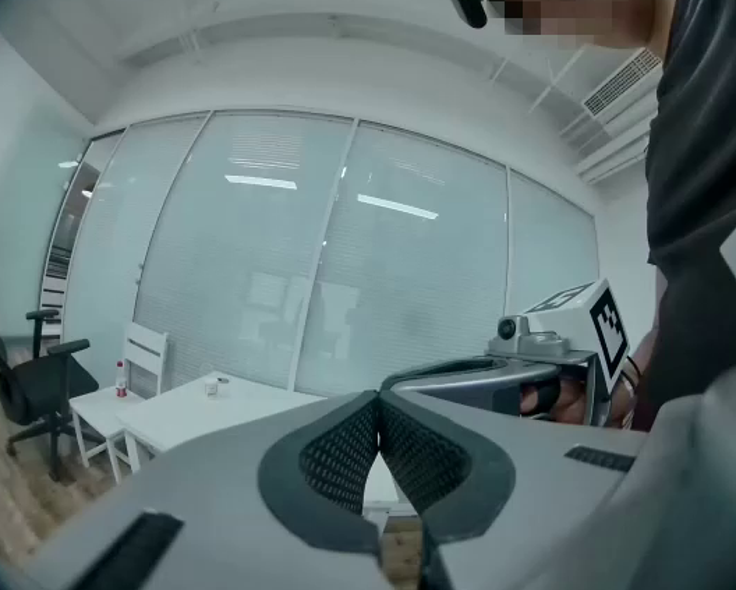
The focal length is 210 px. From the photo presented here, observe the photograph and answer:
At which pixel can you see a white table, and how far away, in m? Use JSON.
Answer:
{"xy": [204, 409], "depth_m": 0.572}

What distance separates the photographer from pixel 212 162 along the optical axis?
100.4cm

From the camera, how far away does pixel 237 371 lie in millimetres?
923

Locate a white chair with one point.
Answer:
(141, 352)

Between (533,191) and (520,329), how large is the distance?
5.591ft

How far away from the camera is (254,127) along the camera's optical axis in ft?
3.469

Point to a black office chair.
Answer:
[25,382]

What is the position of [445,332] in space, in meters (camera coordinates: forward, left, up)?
(1.041, -0.399, -0.197)

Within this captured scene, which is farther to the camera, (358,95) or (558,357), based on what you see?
(358,95)

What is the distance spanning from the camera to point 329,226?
3.434 feet

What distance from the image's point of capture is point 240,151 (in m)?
1.031

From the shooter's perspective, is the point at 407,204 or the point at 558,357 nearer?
the point at 558,357

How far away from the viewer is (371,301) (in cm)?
102.6

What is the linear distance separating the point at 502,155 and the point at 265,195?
5.334 feet

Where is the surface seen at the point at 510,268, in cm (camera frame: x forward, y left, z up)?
(110.8, -85.6, 15.7)

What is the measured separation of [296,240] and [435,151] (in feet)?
3.418

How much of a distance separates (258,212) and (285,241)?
0.236 metres

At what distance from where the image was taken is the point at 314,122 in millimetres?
1105

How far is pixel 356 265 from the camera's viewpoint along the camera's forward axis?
1.038 metres

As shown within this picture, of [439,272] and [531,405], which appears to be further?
[439,272]
